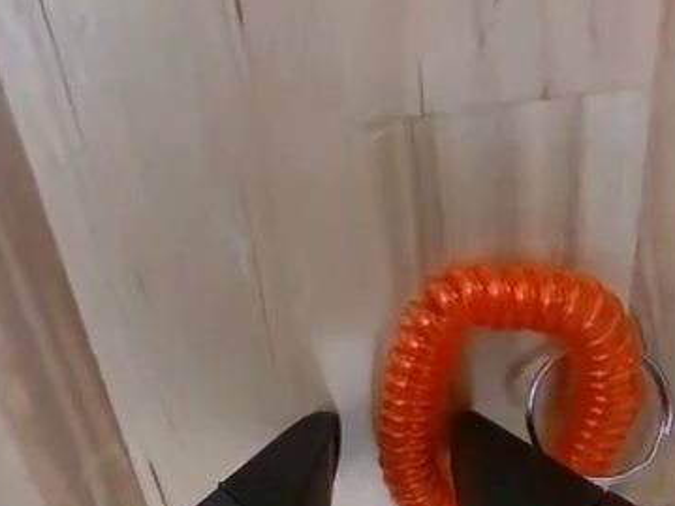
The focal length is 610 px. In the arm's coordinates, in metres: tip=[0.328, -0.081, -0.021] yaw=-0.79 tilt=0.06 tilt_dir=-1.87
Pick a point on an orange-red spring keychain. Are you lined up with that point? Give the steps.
Orange-red spring keychain: at (418, 384)
Going straight down, the gripper lands at: (400, 443)
Offset right in the picture ~ -0.002 m
Offset up in the picture ~ 0.024 m
Picture right, in the arm's axes = (cos(yaw), sin(yaw)) = (cos(-0.79), sin(-0.79)) = (0.704, -0.710)
Picture up, in the arm's axes = (-sin(yaw), cos(yaw)) = (0.710, 0.704)
Move = offset right * picture right + offset up * picture up = -0.002 * (0.704, -0.710) + 0.024 * (0.710, 0.704) = (0.016, 0.018) m
Target = tip + move = (0.328, -0.081) + (0.016, 0.018) = (0.344, -0.063) m
Length of the move = sqrt(0.016**2 + 0.018**2) = 0.024 m
Lined up (within 0.02 m)? 0.024 >= 0.02, so no
